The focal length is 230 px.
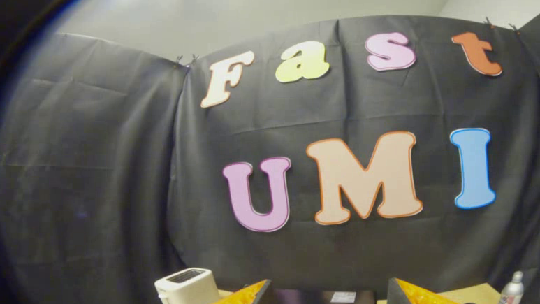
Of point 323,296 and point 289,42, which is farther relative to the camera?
point 289,42

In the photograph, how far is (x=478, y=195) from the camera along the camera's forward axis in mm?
489

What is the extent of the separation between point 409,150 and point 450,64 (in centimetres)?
46.0

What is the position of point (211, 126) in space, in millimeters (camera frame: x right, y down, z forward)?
(-270, -136, 1015)

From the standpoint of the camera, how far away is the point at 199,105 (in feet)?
3.594

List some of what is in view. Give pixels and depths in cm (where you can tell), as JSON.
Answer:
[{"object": "small spray bottle", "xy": [510, 293], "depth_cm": 18.2}, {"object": "dark cloth wall", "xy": [92, 197]}, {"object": "white toaster", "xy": [186, 291], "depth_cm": 56.8}]

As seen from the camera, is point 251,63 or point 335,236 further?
point 251,63

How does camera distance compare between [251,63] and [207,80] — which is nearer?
[251,63]

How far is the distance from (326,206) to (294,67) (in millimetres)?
643

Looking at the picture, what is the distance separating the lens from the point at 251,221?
829 millimetres

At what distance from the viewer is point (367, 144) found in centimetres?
68.6

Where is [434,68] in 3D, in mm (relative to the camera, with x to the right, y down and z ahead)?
(560, -400, 640)

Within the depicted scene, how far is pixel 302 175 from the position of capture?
76.2 cm

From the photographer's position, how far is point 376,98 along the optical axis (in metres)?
0.709

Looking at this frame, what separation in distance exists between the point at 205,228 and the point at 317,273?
0.522 meters

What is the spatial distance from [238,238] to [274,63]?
841 mm

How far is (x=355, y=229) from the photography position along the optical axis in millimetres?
652

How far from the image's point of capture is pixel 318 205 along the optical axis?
0.719 m
